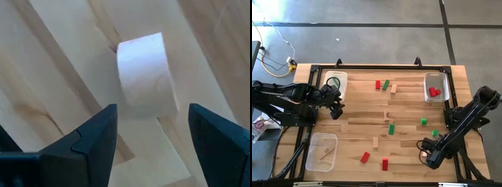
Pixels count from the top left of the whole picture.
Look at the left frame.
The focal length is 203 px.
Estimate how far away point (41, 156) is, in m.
0.036
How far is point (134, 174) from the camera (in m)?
0.187
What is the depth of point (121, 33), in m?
0.143
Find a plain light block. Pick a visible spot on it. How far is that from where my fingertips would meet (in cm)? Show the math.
Where the fingertips would meet: at (156, 111), depth ≈ 10.9 cm
Plain light block: at (145, 73), depth ≈ 12.3 cm
Forward = object depth - fingertip depth = 12.3 - 10.9 = 1.4 cm
Right of the fingertips ≈ -0.5 cm
Down from the fingertips ≈ -2.1 cm
Total distance = sqrt(forward^2 + right^2 + down^2) = sqrt(1.4^2 + (-0.5)^2 + (-2.1)^2) = 2.6 cm
